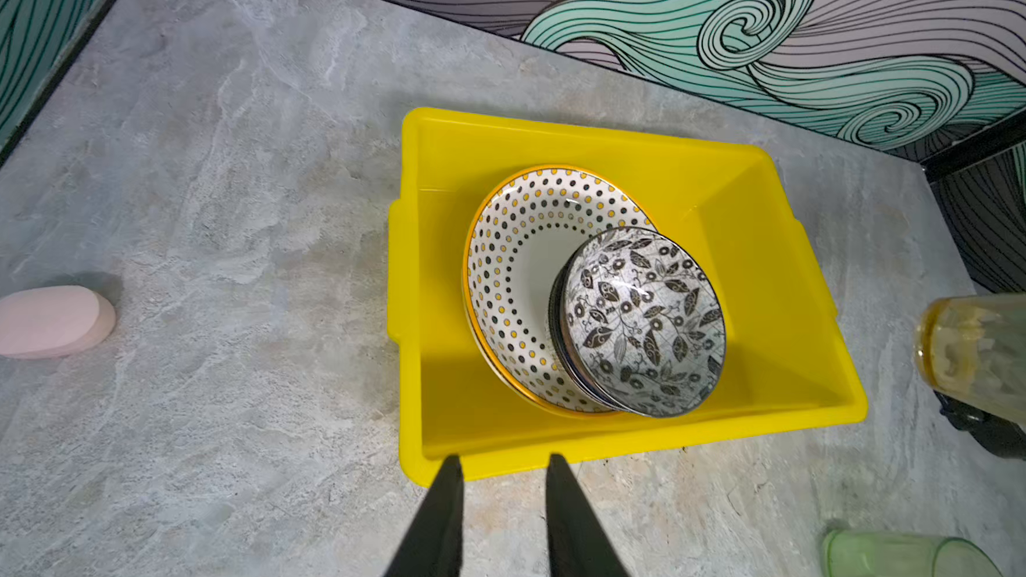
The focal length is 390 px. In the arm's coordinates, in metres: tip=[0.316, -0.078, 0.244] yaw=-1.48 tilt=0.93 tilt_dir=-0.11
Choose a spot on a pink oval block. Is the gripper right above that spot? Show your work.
Pink oval block: at (52, 321)
Going straight down, the gripper lands at: (420, 455)
Offset right in the picture ≈ -0.242 m
Offset up in the picture ≈ 0.075 m
Picture right, in the arm's axes = (cos(yaw), sin(yaw)) = (cos(-1.48), sin(-1.48)) = (0.091, -0.996)
Picture up, in the arm's axes = (-sin(yaw), cos(yaw)) = (0.996, 0.091)
Move = offset right × picture right + offset up × picture up = -0.242 × (0.091, -0.996) + 0.075 × (0.996, 0.091) = (0.053, 0.248) m
Target = tip + move = (0.316, -0.078) + (0.053, 0.248) = (0.369, 0.170) m
Distance to move = √(0.053² + 0.248²) = 0.254 m
Lined up (within 0.02 m)? 0.254 ≥ 0.02, so no
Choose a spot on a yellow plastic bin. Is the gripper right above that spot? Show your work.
Yellow plastic bin: at (788, 384)
Going straight down, the gripper lands at: (420, 455)
Offset right in the picture ≈ 0.326 m
Offset up in the picture ≈ 0.051 m
Picture right, in the arm's axes = (cos(yaw), sin(yaw)) = (cos(-1.48), sin(-1.48)) = (0.091, -0.996)
Picture up, in the arm's axes = (-sin(yaw), cos(yaw)) = (0.996, 0.091)
Move = offset right × picture right + offset up × picture up = 0.326 × (0.091, -0.996) + 0.051 × (0.996, 0.091) = (0.080, -0.320) m
Target = tip + move = (0.316, -0.078) + (0.080, -0.320) = (0.396, -0.398) m
Distance to move = √(0.080² + (-0.320)²) = 0.330 m
Lined up (within 0.02 m)? 0.330 ≥ 0.02, so no
